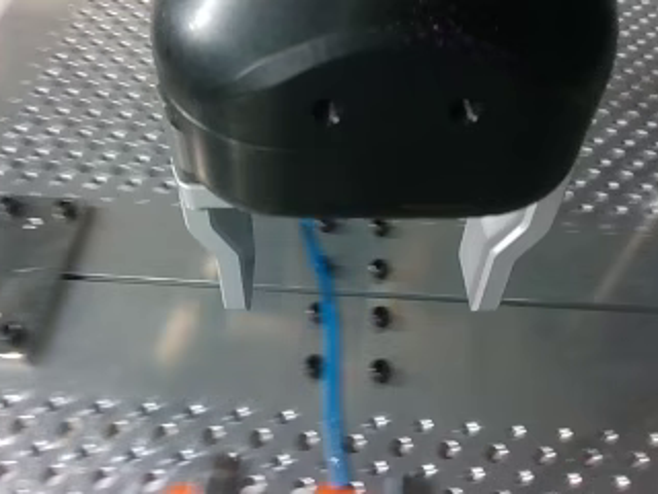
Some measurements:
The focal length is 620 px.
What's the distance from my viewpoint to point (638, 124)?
Roughly 16.4 in.
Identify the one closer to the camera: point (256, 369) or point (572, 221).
Point (256, 369).
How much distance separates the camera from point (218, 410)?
Roughly 10.6 in.
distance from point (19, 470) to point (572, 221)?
Roughly 11.9 in.
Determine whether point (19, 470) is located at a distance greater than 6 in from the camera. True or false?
True.
